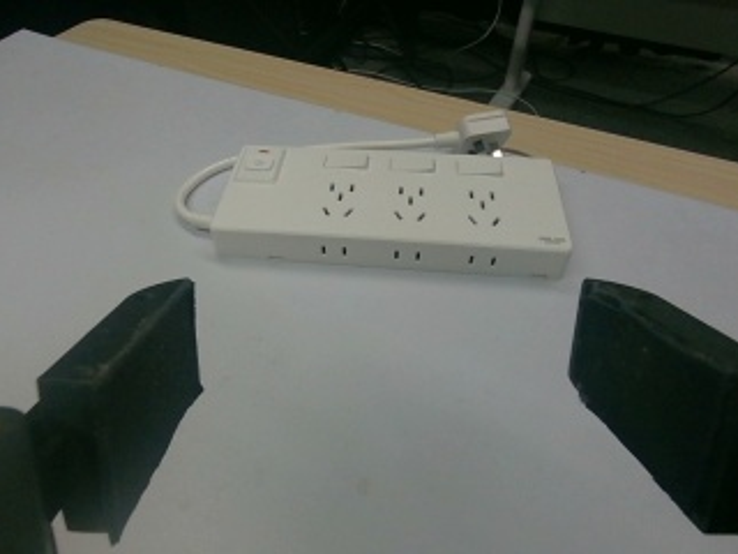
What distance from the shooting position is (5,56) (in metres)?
0.494

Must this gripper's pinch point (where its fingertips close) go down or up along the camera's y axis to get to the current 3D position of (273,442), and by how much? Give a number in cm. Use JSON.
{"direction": "down", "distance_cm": 7.2}

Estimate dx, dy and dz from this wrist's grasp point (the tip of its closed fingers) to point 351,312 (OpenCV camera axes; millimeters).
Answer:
(-12, 14, 175)

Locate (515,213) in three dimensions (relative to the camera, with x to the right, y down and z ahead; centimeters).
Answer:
(8.7, -3.8, 30.7)

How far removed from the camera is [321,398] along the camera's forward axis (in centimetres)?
25.2

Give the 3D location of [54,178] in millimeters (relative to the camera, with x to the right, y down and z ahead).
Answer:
(-239, -74, 364)

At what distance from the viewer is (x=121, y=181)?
364 millimetres

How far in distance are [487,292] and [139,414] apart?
0.250m

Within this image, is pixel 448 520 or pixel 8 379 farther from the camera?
pixel 8 379

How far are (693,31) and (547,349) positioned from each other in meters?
1.538

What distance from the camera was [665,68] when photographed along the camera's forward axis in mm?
1827

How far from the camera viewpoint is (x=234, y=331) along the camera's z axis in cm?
27.7

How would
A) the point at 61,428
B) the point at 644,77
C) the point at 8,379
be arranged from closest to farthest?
the point at 61,428, the point at 8,379, the point at 644,77

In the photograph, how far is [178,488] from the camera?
221 mm

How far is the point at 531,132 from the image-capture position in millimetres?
448

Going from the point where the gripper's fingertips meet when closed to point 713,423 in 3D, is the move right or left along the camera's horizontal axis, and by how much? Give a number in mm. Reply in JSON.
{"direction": "right", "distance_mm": 45}

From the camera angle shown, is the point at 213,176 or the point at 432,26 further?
the point at 432,26

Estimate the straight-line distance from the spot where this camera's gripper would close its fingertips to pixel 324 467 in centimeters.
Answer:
14.3

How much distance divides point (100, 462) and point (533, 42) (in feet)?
7.226

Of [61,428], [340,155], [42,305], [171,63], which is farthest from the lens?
[171,63]

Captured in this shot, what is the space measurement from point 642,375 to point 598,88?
191.7 cm

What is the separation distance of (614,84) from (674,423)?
197.6 cm

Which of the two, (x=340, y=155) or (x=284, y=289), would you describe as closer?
(x=284, y=289)

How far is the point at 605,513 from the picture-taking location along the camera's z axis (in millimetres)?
220

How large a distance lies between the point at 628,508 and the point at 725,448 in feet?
0.597

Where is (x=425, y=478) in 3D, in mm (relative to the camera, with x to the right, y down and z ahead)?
(25, 91, 227)

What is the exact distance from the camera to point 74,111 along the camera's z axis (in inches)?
16.79
